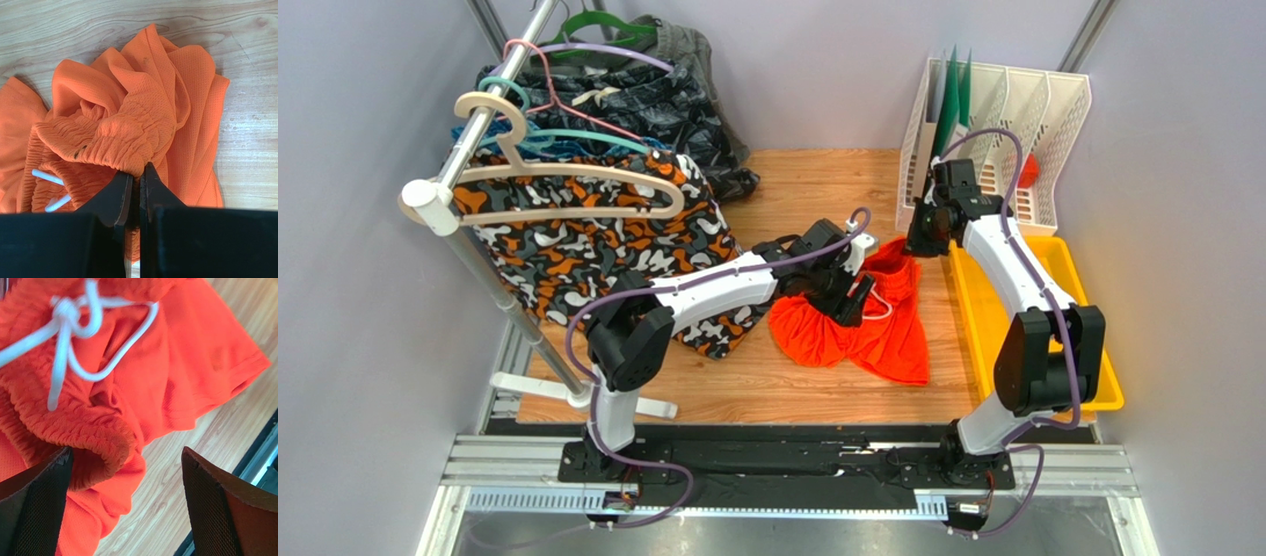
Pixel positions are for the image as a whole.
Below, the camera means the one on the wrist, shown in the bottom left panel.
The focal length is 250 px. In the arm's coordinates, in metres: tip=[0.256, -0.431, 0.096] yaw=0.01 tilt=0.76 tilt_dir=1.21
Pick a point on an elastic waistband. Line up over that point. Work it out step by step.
Elastic waistband: pixel (68, 426)
Going straight down, the gripper lands at: (126, 449)
Offset right in the image: about -0.032 m
Offset up in the image: about 0.015 m
Image right, in the arm's axes = (cos(yaw), sin(yaw)) = (cos(0.01), sin(0.01)) = (1.000, 0.010)
Image up, in the arm's axes = (-sin(yaw), cos(yaw)) = (-0.010, 1.000)
Move = offset right * image right + offset up * image up = -0.032 * (1.000, 0.010) + 0.015 * (-0.010, 1.000) = (-0.032, 0.015) m
New position = tip + move = (0.256, -0.431) + (-0.032, 0.015) = (0.224, -0.416) m
Length of the move = sqrt((-0.032)^2 + 0.015^2) = 0.035 m
Lined up to begin with (within 0.02 m)? 0.035 >= 0.02, so no
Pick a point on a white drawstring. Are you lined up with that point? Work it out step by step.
White drawstring: pixel (63, 336)
Going straight down, the gripper lands at: (126, 449)
Offset right in the image: about -0.035 m
Offset up in the image: about 0.062 m
Image right, in the arm's axes = (cos(yaw), sin(yaw)) = (cos(0.01), sin(0.01)) = (1.000, 0.010)
Image up, in the arm's axes = (-sin(yaw), cos(yaw)) = (-0.010, 1.000)
Move = offset right * image right + offset up * image up = -0.035 * (1.000, 0.010) + 0.062 * (-0.010, 1.000) = (-0.036, 0.062) m
New position = tip + move = (0.256, -0.431) + (-0.036, 0.062) = (0.220, -0.369) m
Length of the move = sqrt((-0.036)^2 + 0.062^2) = 0.072 m
Lined up (within 0.02 m)? 0.072 >= 0.02, so no
